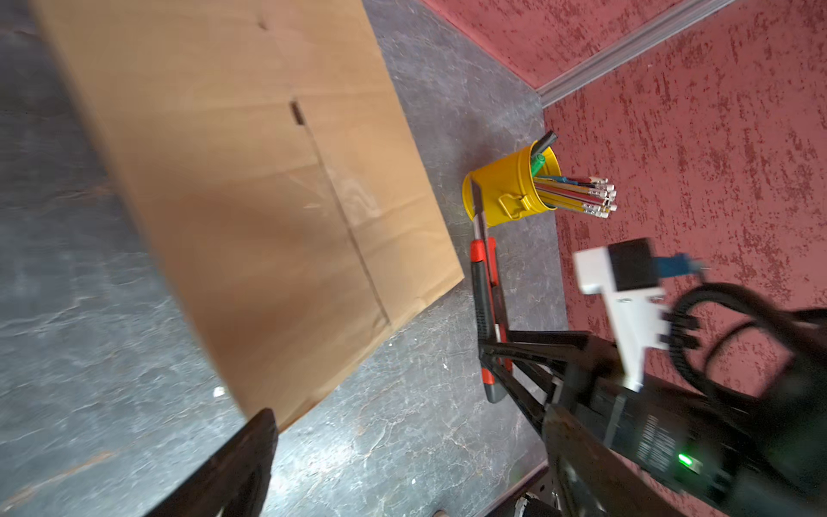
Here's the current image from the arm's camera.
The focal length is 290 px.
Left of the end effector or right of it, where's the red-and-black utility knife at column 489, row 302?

Right, no doubt.

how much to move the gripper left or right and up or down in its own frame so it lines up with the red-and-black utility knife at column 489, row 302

You'd move 0.073 metres right and 0.063 metres down.

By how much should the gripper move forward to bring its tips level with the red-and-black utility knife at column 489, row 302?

Around 0.153 metres forward.

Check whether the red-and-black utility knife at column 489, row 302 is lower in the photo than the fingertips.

No.

